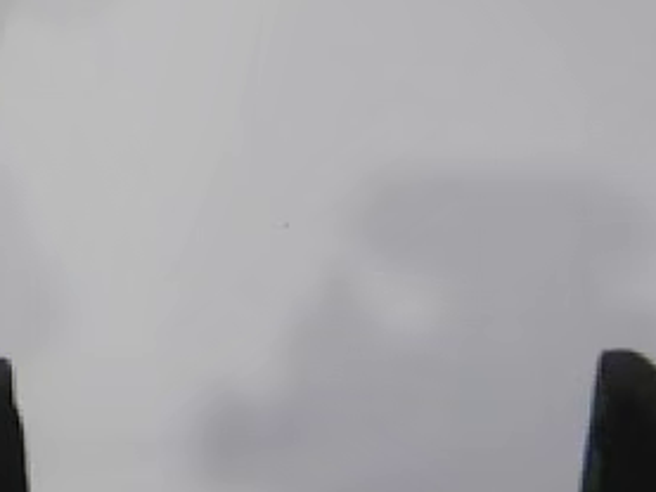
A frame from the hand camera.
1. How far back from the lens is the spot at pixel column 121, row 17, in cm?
45.2 cm
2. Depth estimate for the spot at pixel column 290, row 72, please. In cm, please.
44.5 cm
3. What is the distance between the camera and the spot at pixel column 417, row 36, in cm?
46.2 cm
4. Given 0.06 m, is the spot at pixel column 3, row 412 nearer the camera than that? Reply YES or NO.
NO
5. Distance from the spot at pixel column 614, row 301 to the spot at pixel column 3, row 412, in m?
0.323 m
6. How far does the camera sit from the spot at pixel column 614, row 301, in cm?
40.5 cm
